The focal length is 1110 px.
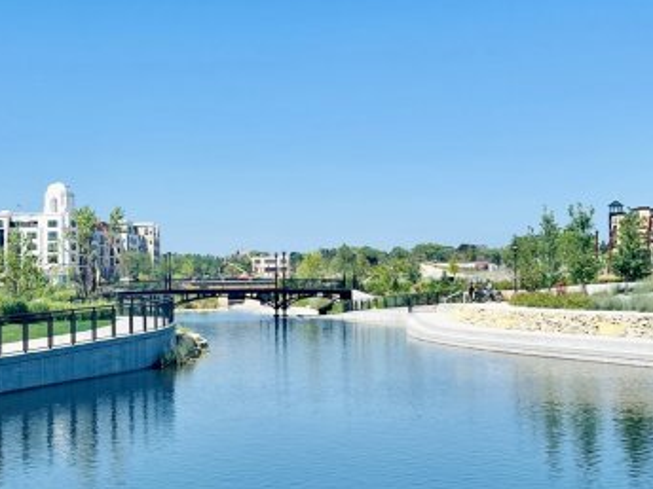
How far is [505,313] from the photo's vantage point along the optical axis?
6682cm

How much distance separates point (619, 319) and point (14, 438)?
3441 centimetres

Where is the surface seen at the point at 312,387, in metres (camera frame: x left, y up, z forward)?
(0.52, -5.13, 39.85)

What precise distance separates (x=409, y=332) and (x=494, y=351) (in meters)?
20.8

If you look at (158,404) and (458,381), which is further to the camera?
(458,381)

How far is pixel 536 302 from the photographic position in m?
67.4

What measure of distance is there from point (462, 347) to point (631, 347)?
15558 millimetres

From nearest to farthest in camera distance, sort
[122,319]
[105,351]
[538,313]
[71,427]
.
[71,427] < [105,351] < [122,319] < [538,313]

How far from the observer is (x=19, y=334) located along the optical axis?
132 feet

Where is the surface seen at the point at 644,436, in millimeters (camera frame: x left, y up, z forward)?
(-7674, -4664, 27415)

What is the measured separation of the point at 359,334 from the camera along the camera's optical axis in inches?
3153

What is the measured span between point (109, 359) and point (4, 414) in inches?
433

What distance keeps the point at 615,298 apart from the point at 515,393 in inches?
959

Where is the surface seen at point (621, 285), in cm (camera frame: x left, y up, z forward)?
(-2062, -286, 7925)

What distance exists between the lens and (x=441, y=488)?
2109 cm

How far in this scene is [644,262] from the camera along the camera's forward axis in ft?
262

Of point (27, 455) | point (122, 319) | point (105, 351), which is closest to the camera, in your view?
point (27, 455)

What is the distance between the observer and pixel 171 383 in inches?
1605

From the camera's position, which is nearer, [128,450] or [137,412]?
[128,450]

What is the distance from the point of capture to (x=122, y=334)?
145ft

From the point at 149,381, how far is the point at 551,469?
69.0 feet

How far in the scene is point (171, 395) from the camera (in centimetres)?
3707

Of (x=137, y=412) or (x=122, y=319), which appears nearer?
(x=137, y=412)
